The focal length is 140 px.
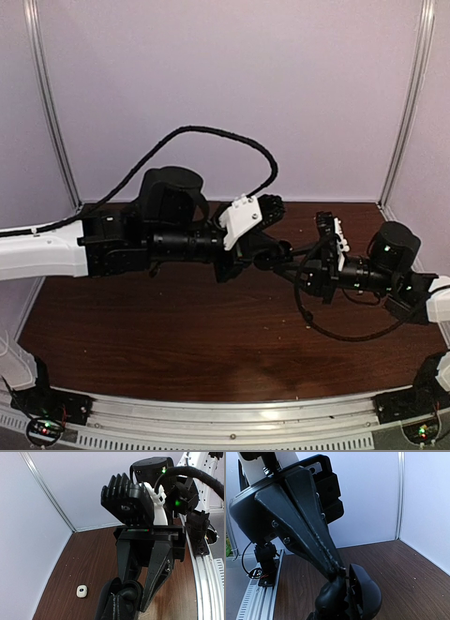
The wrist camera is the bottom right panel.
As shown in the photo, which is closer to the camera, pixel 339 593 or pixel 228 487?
pixel 339 593

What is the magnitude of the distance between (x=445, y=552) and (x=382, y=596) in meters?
0.386

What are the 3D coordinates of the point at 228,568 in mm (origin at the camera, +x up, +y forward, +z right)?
(-161, 573, -561)

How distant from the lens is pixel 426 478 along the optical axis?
0.605 meters

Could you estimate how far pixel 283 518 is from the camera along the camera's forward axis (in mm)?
81

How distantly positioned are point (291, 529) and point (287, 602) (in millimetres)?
423

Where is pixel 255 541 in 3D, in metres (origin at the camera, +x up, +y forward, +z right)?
(-0.004, 0.119, -0.076)

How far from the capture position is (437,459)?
1.643 ft

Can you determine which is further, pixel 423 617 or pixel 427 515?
pixel 427 515

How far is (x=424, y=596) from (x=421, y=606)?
52 mm

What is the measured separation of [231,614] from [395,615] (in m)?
0.516

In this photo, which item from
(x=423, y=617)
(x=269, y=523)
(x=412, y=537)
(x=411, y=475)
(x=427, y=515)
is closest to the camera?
(x=269, y=523)

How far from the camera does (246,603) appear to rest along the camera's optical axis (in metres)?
0.382

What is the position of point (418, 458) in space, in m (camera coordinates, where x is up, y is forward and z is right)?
(0.421, 0.615, 0.437)

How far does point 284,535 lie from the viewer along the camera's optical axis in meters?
0.115

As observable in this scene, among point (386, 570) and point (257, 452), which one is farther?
point (386, 570)

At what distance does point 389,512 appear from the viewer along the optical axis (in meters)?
0.851

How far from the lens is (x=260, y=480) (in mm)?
107

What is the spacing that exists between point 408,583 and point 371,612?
0.507 meters

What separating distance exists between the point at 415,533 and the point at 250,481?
2.746ft

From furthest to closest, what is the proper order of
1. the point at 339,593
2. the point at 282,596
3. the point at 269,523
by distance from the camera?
the point at 282,596 → the point at 269,523 → the point at 339,593

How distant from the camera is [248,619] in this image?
324 mm

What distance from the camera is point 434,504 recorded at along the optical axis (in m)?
0.582
